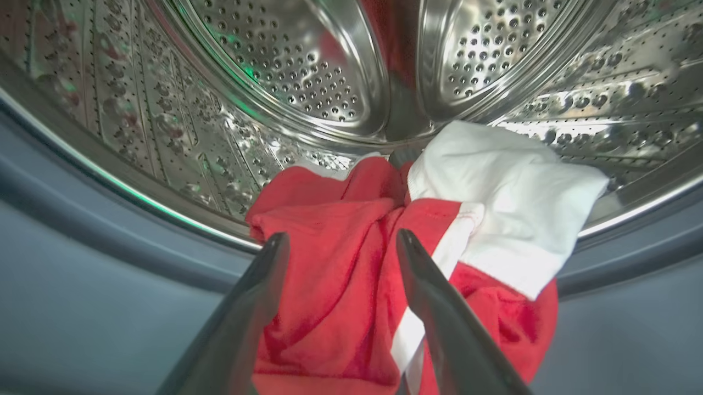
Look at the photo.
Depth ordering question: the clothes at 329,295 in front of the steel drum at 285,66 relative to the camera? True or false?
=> true
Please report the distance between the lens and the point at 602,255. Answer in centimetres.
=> 12.6 cm
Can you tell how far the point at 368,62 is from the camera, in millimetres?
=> 329 mm
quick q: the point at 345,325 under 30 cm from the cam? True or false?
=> true
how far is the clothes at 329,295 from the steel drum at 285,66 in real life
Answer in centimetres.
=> 29.3 cm
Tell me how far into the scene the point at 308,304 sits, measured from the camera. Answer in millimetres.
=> 133 mm
